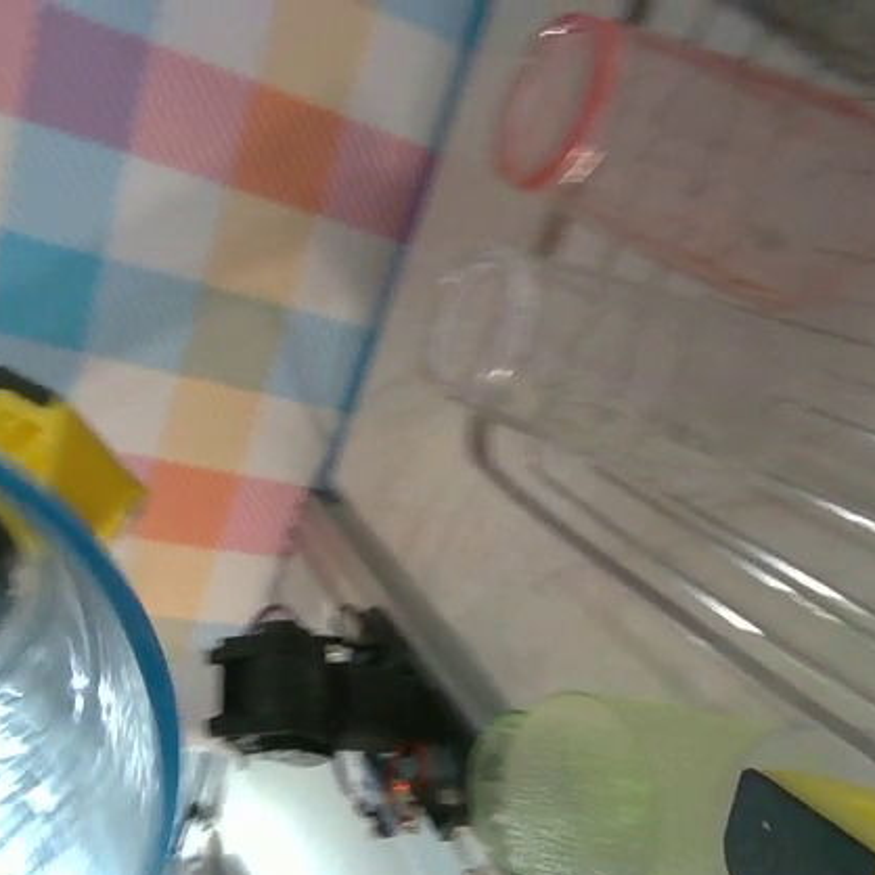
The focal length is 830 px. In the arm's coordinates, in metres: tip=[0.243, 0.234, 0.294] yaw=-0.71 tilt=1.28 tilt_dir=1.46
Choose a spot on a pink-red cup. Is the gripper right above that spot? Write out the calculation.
Pink-red cup: at (578, 107)
Going straight down, the gripper lands: right of the picture
Error right in the picture ≈ -0.040 m
Error up in the picture ≈ 0.233 m
Picture right, in the arm's axes = (cos(yaw), sin(yaw)) = (cos(-0.71), sin(-0.71)) = (0.758, -0.652)
Picture up, in the arm's axes = (-sin(yaw), cos(yaw)) = (0.652, 0.758)
Move = error right × picture right + error up × picture up = -0.040 × (0.758, -0.652) + 0.233 × (0.652, 0.758) = (0.122, 0.203) m
New position = tip + move = (0.243, 0.234) + (0.122, 0.203) = (0.365, 0.437) m
Distance to move = √(0.122² + 0.203²) = 0.237 m
Lined up (within 0.02 m)? 0.237 ≥ 0.02, so no
